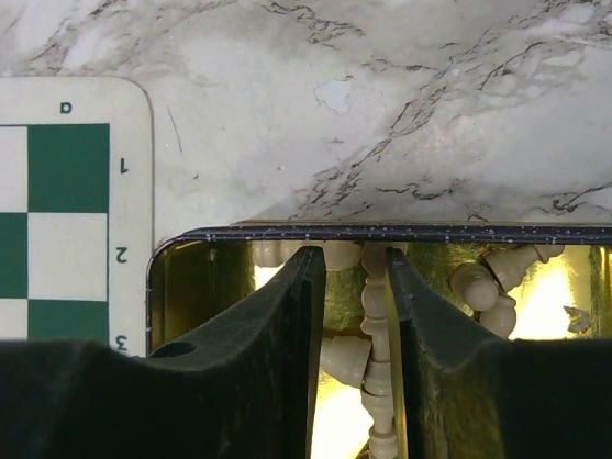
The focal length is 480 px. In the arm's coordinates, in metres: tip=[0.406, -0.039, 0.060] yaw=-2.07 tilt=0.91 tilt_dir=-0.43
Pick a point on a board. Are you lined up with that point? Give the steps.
Board: pixel (29, 148)
Spot straight below the gripper: (361, 253)
Gap right in the picture: about -0.144 m
Gap up in the picture: about 0.042 m
Picture right, in the arm's axes = (cos(yaw), sin(yaw)) = (cos(-2.07), sin(-2.07)) = (-0.479, -0.878)
Picture up, in the arm's axes = (-sin(yaw), cos(yaw)) = (0.878, -0.479)
Move = gap right * picture right + gap up * picture up = -0.144 * (-0.479, -0.878) + 0.042 * (0.878, -0.479) = (0.106, 0.106) m
New position = tip + move = (0.406, -0.039) + (0.106, 0.106) = (0.512, 0.067) m
Length of the move = sqrt(0.106^2 + 0.106^2) = 0.150 m
Lined up (within 0.02 m)? 0.150 >= 0.02, so no
